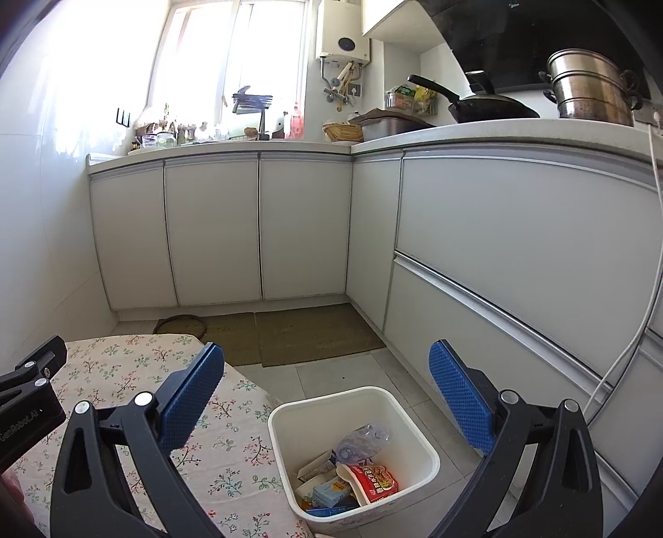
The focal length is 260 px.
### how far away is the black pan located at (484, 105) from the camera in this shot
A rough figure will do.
20 inches

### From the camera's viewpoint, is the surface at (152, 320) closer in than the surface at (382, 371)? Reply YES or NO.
NO

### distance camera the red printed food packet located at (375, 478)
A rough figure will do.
14 inches

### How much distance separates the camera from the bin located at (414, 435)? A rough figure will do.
13 inches

